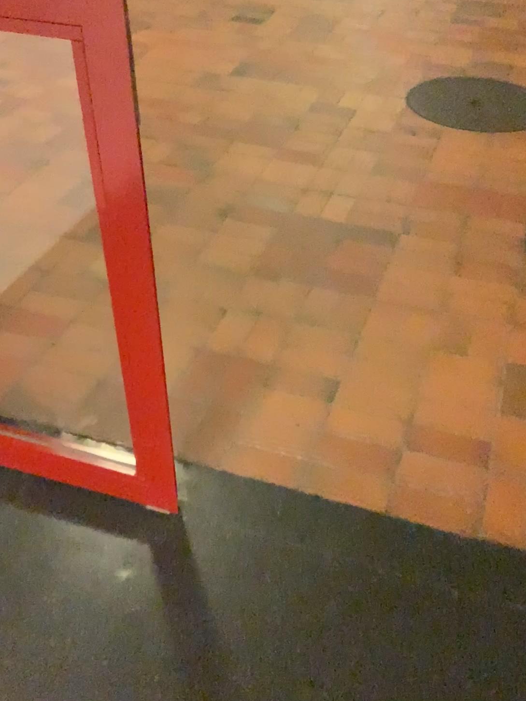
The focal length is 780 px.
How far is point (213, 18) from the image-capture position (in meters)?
4.75

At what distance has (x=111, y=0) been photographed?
1.04 m

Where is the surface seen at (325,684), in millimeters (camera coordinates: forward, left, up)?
(1417, -114, -609)

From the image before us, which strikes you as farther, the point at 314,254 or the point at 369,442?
the point at 314,254

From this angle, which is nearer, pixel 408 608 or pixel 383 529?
pixel 408 608

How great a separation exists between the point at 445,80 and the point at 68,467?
9.90 ft

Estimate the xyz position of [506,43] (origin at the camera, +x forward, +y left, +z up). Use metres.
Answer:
(4.35, -1.38, 1.74)

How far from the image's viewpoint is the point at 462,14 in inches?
186

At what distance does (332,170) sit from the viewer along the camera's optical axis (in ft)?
10.0

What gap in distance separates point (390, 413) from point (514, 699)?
754mm

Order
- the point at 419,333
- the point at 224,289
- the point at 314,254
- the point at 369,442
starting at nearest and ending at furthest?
the point at 369,442 → the point at 419,333 → the point at 224,289 → the point at 314,254

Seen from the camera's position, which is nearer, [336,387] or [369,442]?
[369,442]

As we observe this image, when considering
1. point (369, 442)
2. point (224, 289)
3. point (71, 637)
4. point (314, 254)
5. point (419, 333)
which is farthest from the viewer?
point (314, 254)

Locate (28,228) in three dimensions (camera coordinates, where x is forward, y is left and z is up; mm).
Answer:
(2441, 735, 382)

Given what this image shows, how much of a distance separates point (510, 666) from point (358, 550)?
1.21ft

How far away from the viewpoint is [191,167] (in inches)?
121

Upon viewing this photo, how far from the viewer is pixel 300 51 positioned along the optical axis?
4217 mm

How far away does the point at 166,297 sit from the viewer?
7.74 feet

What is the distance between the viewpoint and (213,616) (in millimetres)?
1531

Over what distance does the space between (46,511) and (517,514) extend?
1046 mm

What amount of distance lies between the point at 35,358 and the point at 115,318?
0.81 meters

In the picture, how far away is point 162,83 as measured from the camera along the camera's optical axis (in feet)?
12.6

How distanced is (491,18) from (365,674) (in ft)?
14.3
